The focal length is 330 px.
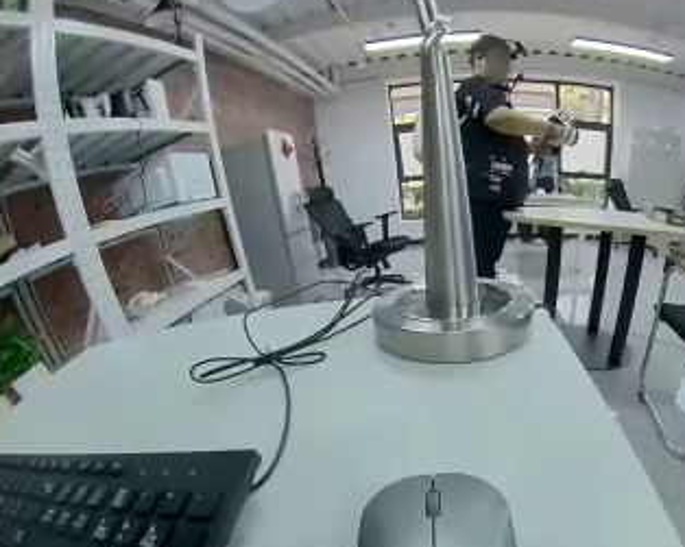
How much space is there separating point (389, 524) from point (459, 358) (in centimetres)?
18.3

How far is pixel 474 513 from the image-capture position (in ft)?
0.245

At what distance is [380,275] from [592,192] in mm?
4315

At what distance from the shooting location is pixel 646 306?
6.517 feet

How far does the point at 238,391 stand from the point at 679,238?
1.604m

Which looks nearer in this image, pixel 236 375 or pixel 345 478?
pixel 345 478

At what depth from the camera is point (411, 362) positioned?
10.18 inches

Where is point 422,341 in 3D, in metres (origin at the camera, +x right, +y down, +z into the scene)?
(0.062, 0.052, 0.255)

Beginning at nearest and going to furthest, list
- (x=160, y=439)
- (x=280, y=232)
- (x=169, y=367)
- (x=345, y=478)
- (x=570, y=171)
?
(x=345, y=478) < (x=160, y=439) < (x=169, y=367) < (x=280, y=232) < (x=570, y=171)

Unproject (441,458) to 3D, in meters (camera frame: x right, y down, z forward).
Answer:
(0.051, 0.097, 0.151)

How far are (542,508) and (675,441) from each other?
139.0cm

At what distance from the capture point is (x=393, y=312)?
0.299 meters

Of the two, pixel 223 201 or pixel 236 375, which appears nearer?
pixel 236 375

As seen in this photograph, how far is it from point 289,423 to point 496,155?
1.603m

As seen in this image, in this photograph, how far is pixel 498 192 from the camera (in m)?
1.505

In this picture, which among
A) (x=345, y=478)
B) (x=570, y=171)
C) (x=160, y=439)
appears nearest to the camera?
(x=345, y=478)

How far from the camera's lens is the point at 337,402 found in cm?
22.6

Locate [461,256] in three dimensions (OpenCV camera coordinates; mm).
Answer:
(94, -18, 263)

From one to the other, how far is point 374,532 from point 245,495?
0.091 meters

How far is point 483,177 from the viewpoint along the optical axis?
59.43 inches

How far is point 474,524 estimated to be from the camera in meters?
0.071

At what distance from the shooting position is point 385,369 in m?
0.258

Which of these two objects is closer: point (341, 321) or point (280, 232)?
point (341, 321)
